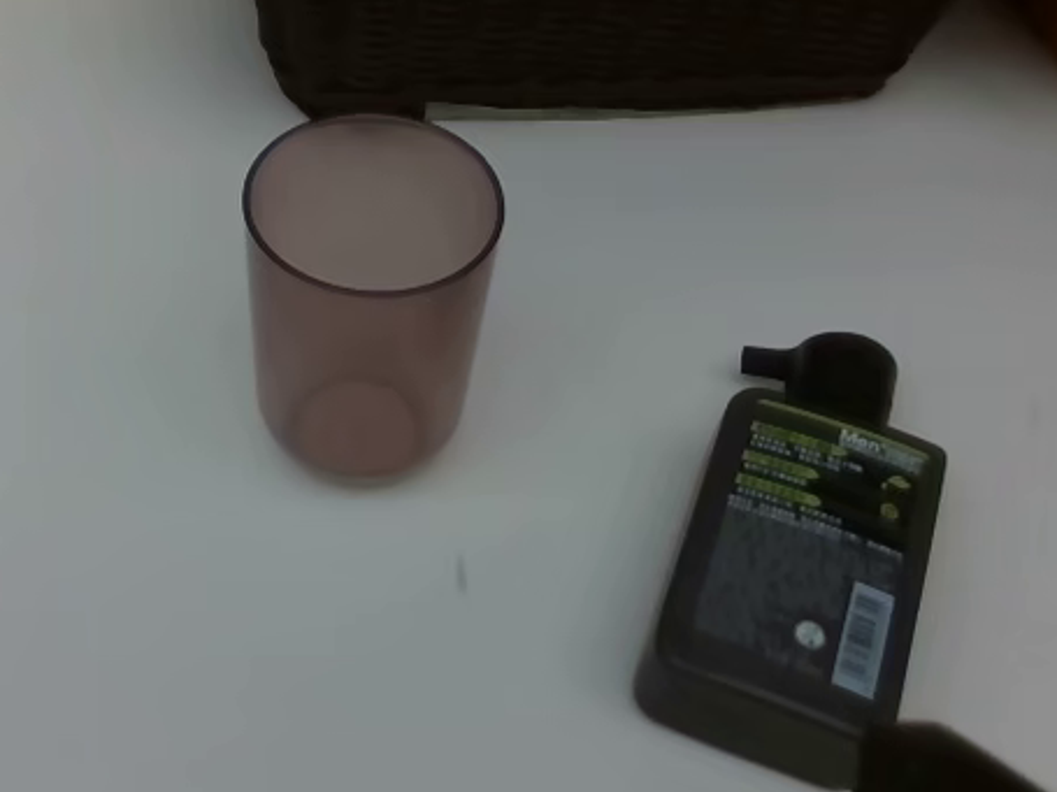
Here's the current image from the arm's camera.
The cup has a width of 6.3cm.
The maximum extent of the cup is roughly 10.9cm.
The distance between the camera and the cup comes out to 35.2cm.
